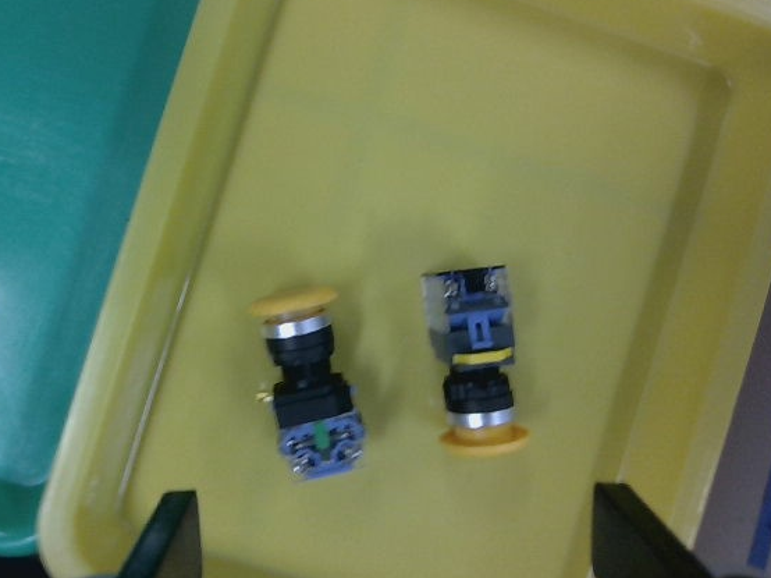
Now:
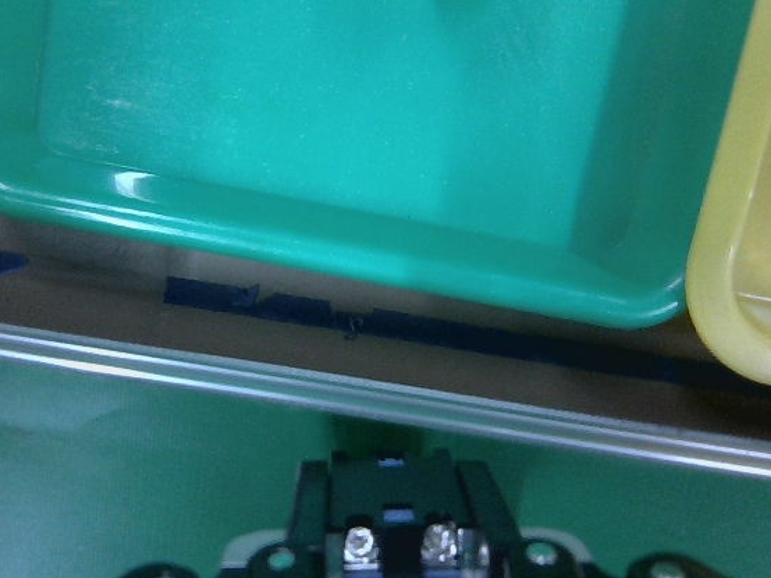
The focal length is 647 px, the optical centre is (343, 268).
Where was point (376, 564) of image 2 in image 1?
out of view
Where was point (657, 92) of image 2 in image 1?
[76, 368]
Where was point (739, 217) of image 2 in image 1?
[77, 483]
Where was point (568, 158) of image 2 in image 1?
[3, 409]
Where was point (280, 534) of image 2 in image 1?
on the gripper
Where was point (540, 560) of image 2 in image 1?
on the gripper
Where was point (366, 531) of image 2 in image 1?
out of view
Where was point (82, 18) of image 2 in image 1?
out of view
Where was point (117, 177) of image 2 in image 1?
out of view
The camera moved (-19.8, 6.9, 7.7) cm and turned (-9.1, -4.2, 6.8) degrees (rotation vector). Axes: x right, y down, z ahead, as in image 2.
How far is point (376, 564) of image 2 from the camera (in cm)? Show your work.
Same point in image 1: out of view, so can't triangulate
Estimated depth ≈ 12.0 cm
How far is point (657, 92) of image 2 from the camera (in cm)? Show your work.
Same point in image 1: (76, 368)
Lens distortion: small
Without the rotation = (76, 368) rotated by (9.1, 4.2, -6.8) degrees = (141, 290)
Parallax in x = 141 - 657 = -516 px
Pixels from centre = 141 - 343 = -202 px
Depth = (focal length · move right - pixels from centre · move ahead) / parallax = (647 · (-19.8) - (-202) · 7.7) / (-516) = (-12810.6 - (-1555.4)) / (-516) = -11255.2 / (-516) = 21.8 cm
